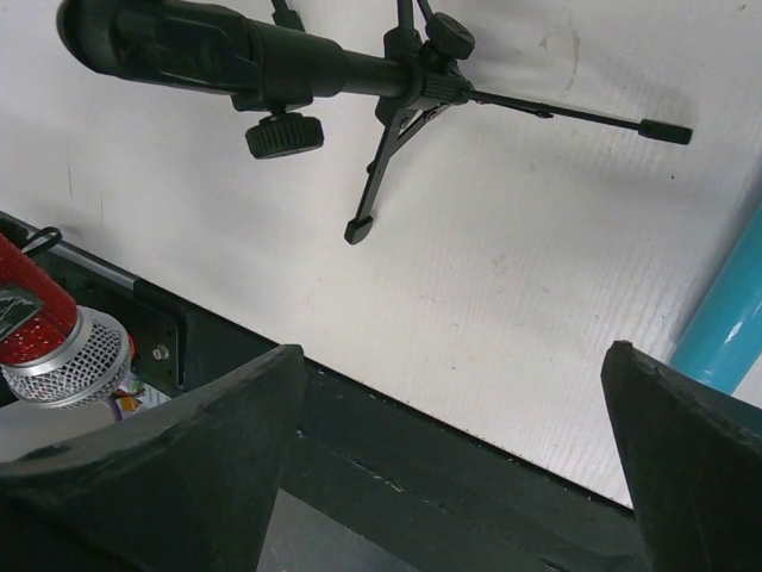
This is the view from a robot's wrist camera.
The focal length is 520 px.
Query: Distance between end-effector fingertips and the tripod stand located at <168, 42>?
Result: Approximately 100 millimeters.
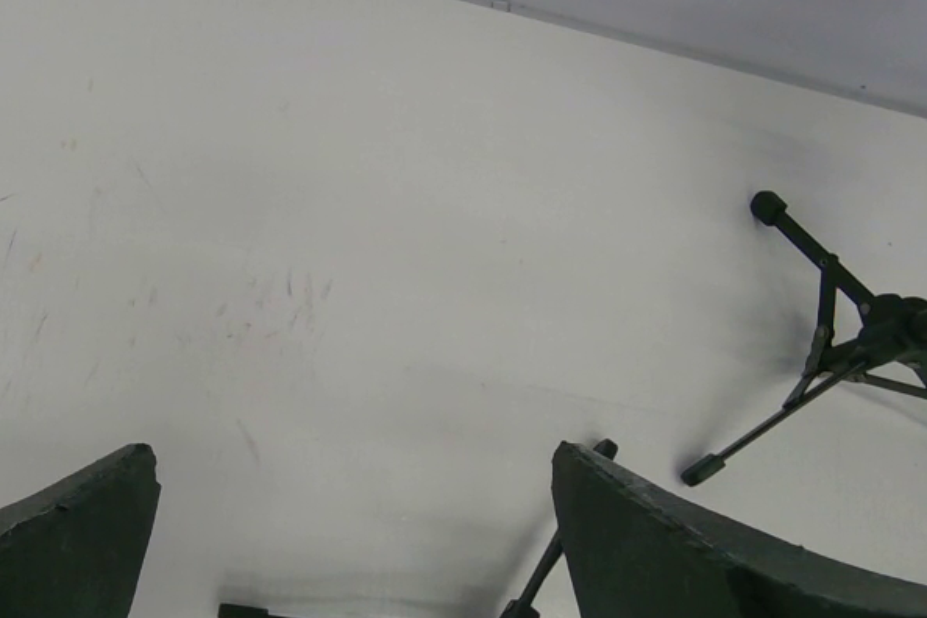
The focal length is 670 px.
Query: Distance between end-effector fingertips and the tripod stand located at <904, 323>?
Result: Approximately 323 millimeters.
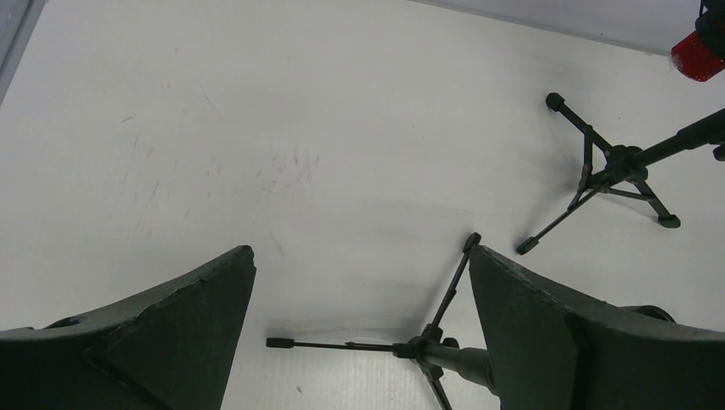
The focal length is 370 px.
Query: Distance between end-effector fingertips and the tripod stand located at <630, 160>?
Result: Approximately 308 millimeters.
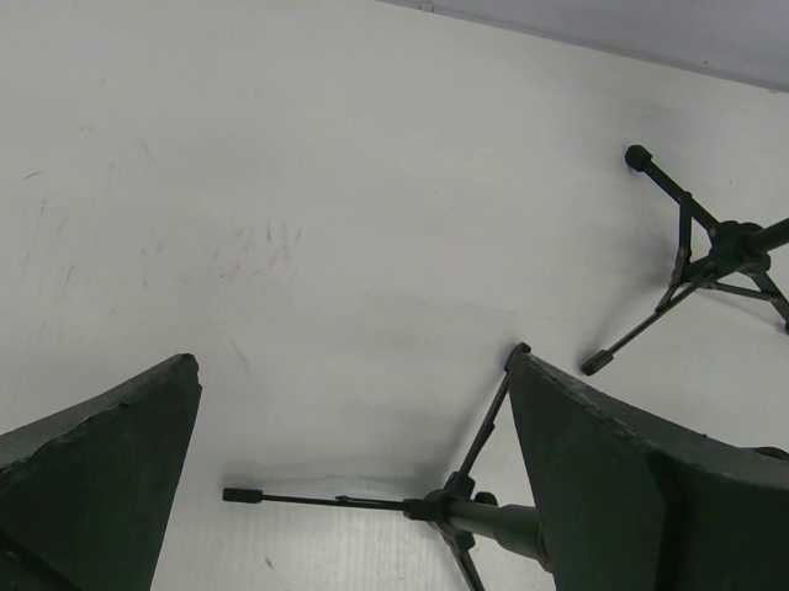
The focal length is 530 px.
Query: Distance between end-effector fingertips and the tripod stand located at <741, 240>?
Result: Approximately 312 millimeters.
